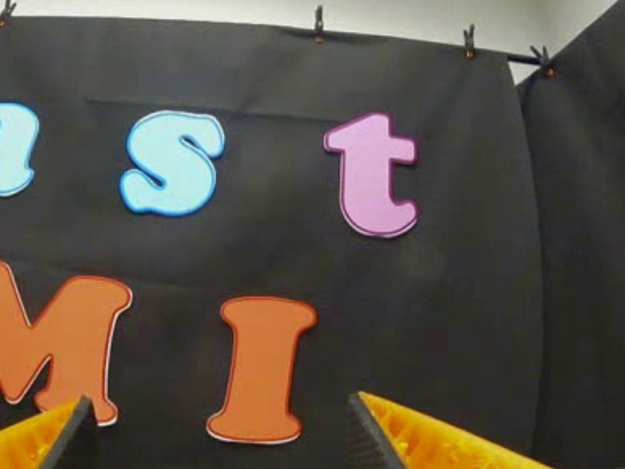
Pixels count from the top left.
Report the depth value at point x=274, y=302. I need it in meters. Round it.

0.87 m

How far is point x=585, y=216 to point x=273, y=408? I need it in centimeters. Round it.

71 cm

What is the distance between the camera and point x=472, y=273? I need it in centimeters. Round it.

94 cm

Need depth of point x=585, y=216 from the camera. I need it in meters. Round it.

0.94 m

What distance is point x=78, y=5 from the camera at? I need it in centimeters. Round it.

172 cm

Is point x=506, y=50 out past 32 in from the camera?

yep

